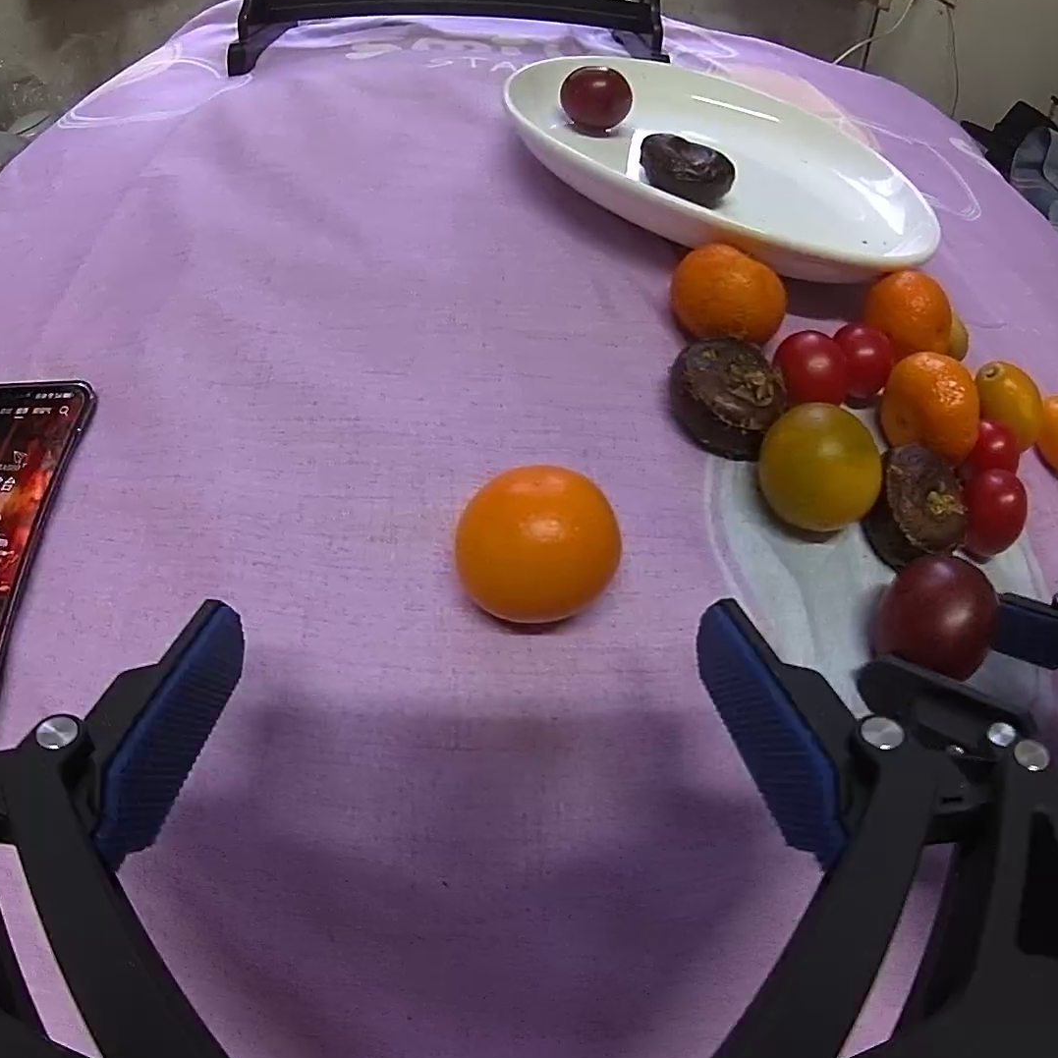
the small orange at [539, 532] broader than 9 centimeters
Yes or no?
no

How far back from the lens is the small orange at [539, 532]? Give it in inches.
It's roughly 5.0 inches from the lens.

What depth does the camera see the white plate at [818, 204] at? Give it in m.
Somewhere near 0.287 meters.

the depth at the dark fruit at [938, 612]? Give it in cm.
The camera is 11.8 centimeters from the dark fruit at [938, 612].

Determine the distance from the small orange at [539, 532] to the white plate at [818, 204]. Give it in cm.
I get 29.3 centimeters.

